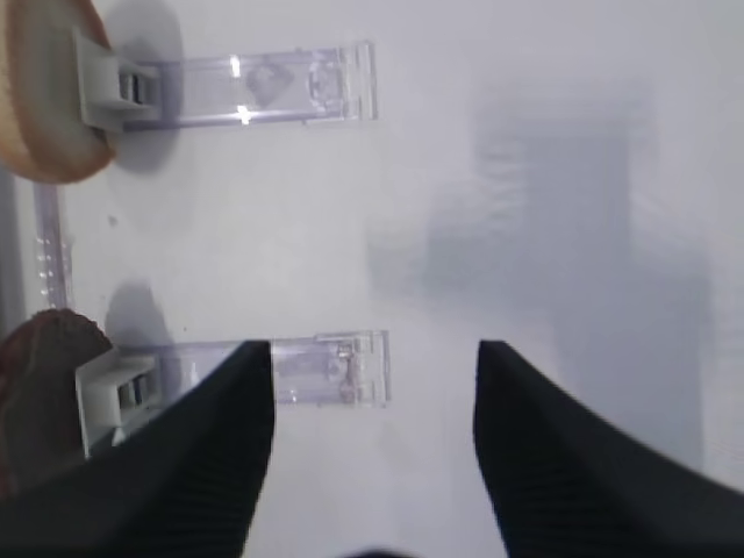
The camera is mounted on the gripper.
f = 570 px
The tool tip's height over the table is 17 centimetres.
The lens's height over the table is 29 centimetres.
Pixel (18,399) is 8 centimetres above the table.
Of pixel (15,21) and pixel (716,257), pixel (716,257) is lower.
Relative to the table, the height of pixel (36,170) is 7 centimetres.
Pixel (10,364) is 8 centimetres above the table.
